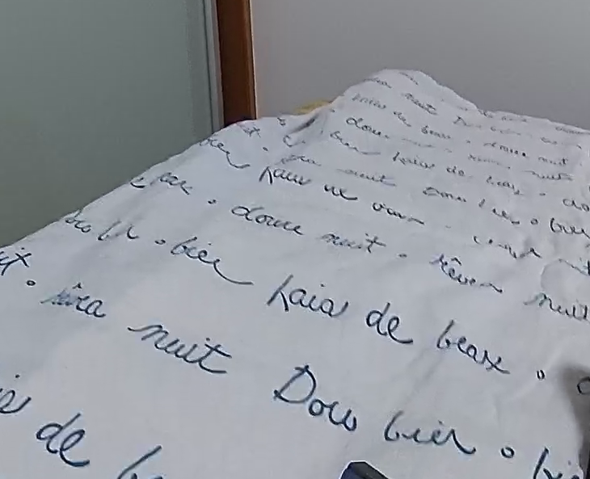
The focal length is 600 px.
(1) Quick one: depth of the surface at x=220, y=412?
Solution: 21.0 centimeters
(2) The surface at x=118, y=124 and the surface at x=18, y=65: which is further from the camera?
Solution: The surface at x=118, y=124
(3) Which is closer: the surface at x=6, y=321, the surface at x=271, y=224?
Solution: The surface at x=6, y=321
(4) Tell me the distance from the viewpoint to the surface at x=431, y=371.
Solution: 24.3 centimeters
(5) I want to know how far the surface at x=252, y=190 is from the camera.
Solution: 40.0 centimeters
